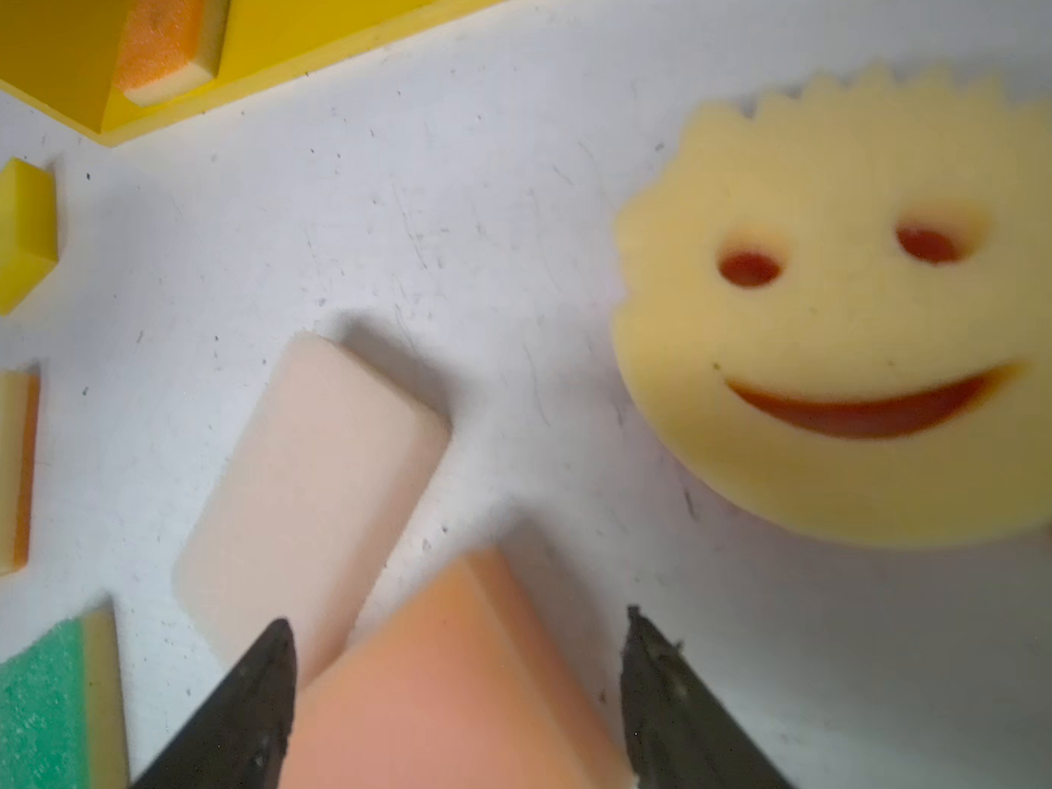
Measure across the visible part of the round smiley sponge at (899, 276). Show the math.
Physical size ≈ 9.4 cm
Edge pixels: (899, 81), (899, 547)
Apparent size = 547 - 81 = 466 px
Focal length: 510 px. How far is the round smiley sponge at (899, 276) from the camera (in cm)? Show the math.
Distance from the camera = focal length · physical size / apparent size = 510 · 9.4 / 466 = 10.3 cm
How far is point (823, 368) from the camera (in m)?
0.110
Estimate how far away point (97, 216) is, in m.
0.348
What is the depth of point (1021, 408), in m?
0.094
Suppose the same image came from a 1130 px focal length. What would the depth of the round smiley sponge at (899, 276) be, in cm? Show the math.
Distance from the camera = focal length · physical size / apparent size = 1130 · 9.4 / 466 = 22.8 cm
